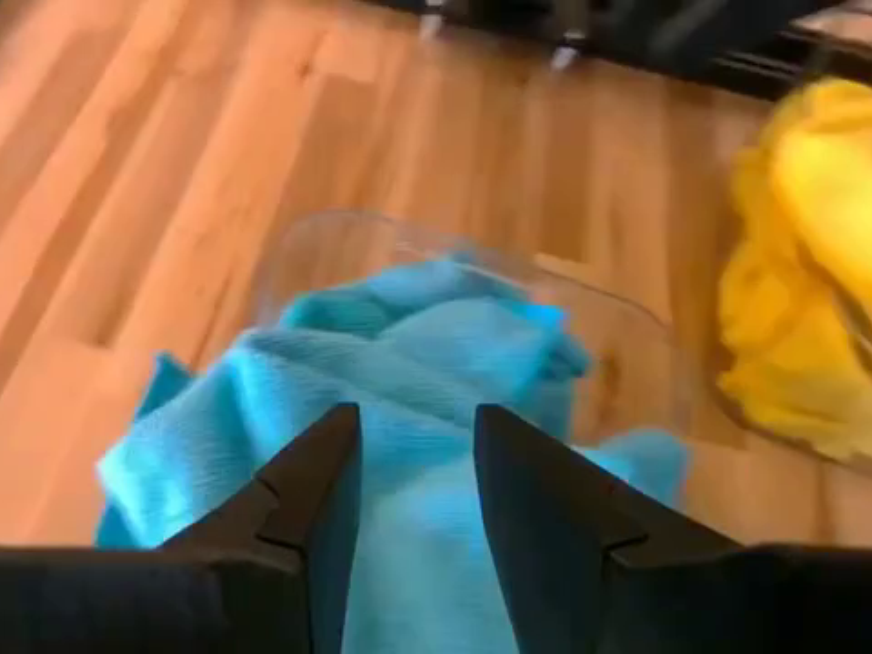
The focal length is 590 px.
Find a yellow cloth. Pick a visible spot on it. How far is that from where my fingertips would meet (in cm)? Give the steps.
Where the fingertips would meet: at (425, 435), depth ~ 11.0 cm
Yellow cloth: at (842, 175), depth ~ 26.4 cm
Ahead = object depth - fingertip depth = 26.4 - 11.0 = 15.4 cm
Right of the fingertips ~ 20.3 cm
Down from the fingertips ~ -9.0 cm
Distance = sqrt(ahead**2 + right**2 + down**2) = sqrt(15.4**2 + 20.3**2 + (-9.0)**2) = 27.0 cm
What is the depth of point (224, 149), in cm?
38.2
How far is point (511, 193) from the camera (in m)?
0.394
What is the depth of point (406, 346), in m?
0.212
